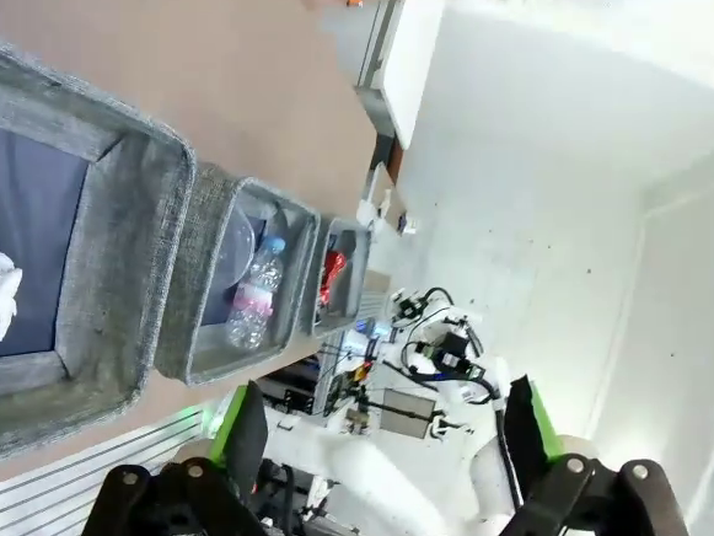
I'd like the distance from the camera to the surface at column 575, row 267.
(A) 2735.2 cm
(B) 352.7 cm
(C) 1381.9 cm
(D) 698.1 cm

(B)

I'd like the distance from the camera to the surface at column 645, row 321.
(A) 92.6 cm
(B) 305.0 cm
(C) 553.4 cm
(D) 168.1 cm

(B)

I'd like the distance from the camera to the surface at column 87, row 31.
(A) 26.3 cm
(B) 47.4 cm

(A)

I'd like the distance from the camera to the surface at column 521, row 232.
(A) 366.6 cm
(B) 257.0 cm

(A)

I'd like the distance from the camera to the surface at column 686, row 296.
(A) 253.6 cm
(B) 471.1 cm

(A)

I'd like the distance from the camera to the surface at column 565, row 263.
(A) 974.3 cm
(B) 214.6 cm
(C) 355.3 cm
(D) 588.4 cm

(C)

